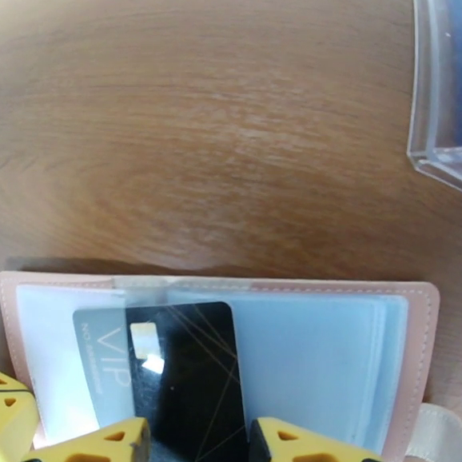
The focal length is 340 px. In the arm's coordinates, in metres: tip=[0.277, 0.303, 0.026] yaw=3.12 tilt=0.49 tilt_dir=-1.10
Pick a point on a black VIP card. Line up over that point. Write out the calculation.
Black VIP card: at (189, 365)
Where the gripper would land: (222, 416)
Error right in the picture ~ -0.009 m
Error up in the picture ~ 0.016 m
Picture right, in the arm's axes = (cos(yaw), sin(yaw)) = (cos(3.12), sin(3.12)) = (-1.000, 0.022)
Picture up, in the arm's axes = (-sin(yaw), cos(yaw)) = (-0.022, -1.000)
Move = error right * picture right + error up * picture up = -0.009 * (-1.000, 0.022) + 0.016 * (-0.022, -1.000) = (0.009, -0.016) m
New position = tip + move = (0.277, 0.303) + (0.009, -0.016) = (0.286, 0.287) m
Distance to move = sqrt(0.009**2 + (-0.016)**2) = 0.018 m
Lined up before the move (within 0.02 m)? 0.018 < 0.02, so yes
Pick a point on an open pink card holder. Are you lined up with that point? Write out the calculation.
Open pink card holder: at (417, 342)
Where the gripper would land: (222, 416)
Error right in the picture ~ 0.061 m
Error up in the picture ~ 0.020 m
Picture right, in the arm's axes = (cos(yaw), sin(yaw)) = (cos(3.12), sin(3.12)) = (-1.000, 0.022)
Picture up, in the arm's axes = (-sin(yaw), cos(yaw)) = (-0.022, -1.000)
Move = error right * picture right + error up * picture up = 0.061 * (-1.000, 0.022) + 0.020 * (-0.022, -1.000) = (-0.061, -0.019) m
New position = tip + move = (0.277, 0.303) + (-0.061, -0.019) = (0.216, 0.284) m
Distance to move = sqrt((-0.061)**2 + (-0.019)**2) = 0.064 m
Lined up (within 0.02 m)? 0.064 >= 0.02, so no
